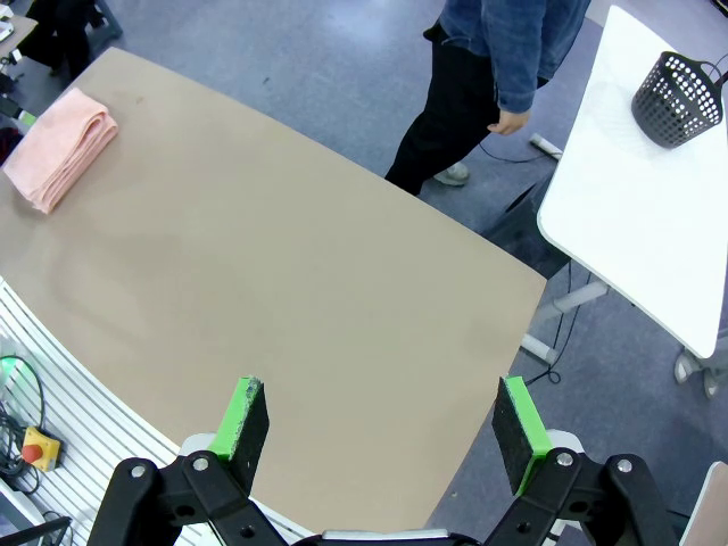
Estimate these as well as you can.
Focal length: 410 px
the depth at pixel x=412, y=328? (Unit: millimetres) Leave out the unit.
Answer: 691
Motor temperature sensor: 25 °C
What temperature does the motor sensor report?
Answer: 25 °C
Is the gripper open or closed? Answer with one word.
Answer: Open
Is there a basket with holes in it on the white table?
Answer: Yes, there is.
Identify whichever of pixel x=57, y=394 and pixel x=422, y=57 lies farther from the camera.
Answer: pixel x=422, y=57
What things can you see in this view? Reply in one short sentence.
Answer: I can see a brown table, a folded pink cloth, a white table with a dark basket, a red button on a yellow box, and people nearby.
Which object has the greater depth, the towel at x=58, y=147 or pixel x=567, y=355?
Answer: pixel x=567, y=355
